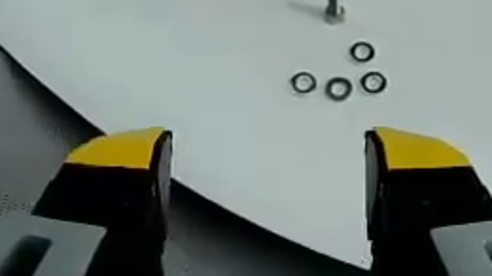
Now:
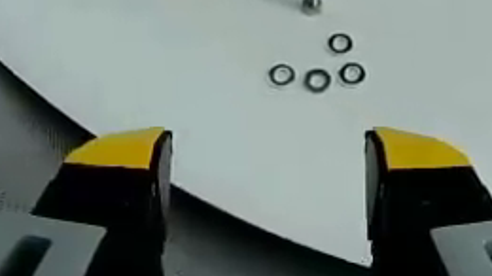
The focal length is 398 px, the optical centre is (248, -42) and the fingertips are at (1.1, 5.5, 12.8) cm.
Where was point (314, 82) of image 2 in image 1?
[335, 91]
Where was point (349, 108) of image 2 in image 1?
[368, 117]
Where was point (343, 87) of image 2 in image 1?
[364, 96]
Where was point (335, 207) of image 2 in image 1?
[338, 209]
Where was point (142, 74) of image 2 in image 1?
[163, 80]
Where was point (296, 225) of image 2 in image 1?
[298, 227]
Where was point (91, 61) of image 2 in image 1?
[112, 65]
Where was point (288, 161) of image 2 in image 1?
[305, 168]
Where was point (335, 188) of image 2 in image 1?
[339, 191]
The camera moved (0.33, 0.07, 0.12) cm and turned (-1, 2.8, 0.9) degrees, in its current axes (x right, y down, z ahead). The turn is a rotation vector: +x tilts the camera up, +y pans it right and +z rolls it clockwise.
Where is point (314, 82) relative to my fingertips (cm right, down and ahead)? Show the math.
Match in image 1: (335, 91)
Lens distortion: small
With the camera's turn undone = (335, 91) rotated by (1, -2.8, -0.9) degrees = (316, 81)
Shift in x = 316 - 314 = 2 px, too small to triangulate
Estimated depth ≈ 27.3 cm
Right of the camera ≈ 4.7 cm
Down from the camera ≈ 9.0 cm
Offset = (right, down, depth) - fingertips = (4.7, 9.0, 27.3) - (1.1, 5.5, 12.8) = (3.6, 3.5, 14.5) cm
Would closing now pinch that exact spot? no
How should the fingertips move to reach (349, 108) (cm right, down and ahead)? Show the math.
Match in image 1: (368, 117)
Lens distortion: too large to triangulate
Estimated depth ≈ 25.4 cm
Right of the camera ≈ 7.0 cm
Down from the camera ≈ 10.4 cm
Offset = (right, down, depth) - fingertips = (7.0, 10.4, 25.4) - (1.1, 5.5, 12.8) = (5.9, 4.9, 12.6) cm
Would closing now pinch that exact spot? no
